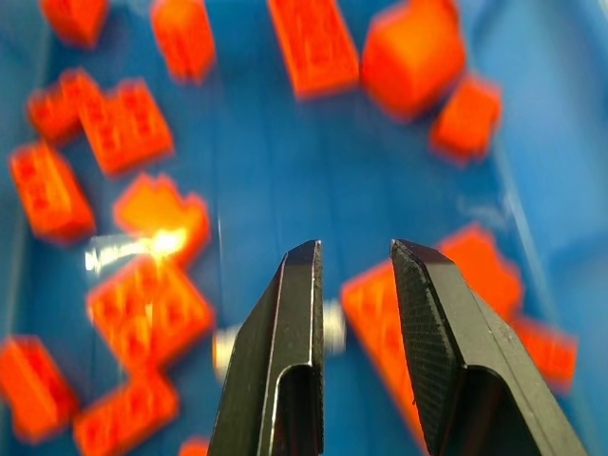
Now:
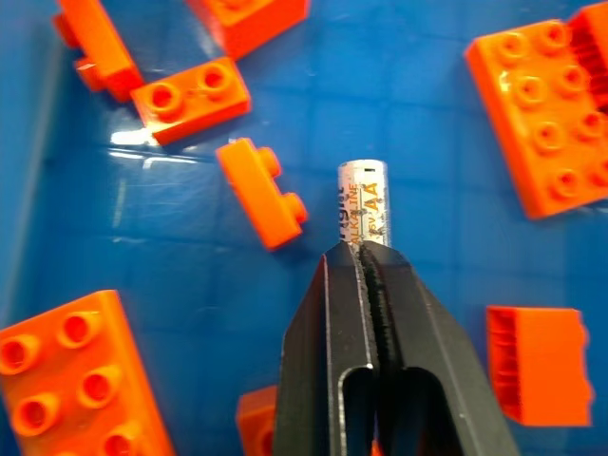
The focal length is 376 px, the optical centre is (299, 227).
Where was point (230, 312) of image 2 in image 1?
out of view
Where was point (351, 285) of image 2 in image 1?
on the gripper
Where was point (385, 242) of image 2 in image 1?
out of view
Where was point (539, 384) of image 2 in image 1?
out of view
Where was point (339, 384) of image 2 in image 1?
on the gripper
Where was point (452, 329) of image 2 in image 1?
on the gripper
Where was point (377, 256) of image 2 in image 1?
on the gripper
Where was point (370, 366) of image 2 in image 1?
on the gripper
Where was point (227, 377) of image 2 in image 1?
out of view
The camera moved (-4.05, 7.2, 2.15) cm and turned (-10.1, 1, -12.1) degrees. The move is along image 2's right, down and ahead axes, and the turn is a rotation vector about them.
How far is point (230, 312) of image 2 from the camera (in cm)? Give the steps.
Match in image 1: out of view, so can't triangulate
Depth by eye ≈ 11.2 cm
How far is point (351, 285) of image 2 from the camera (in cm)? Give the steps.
Match in image 1: it moves with the camera, so can't triangulate
Depth by eye ≈ 7.4 cm
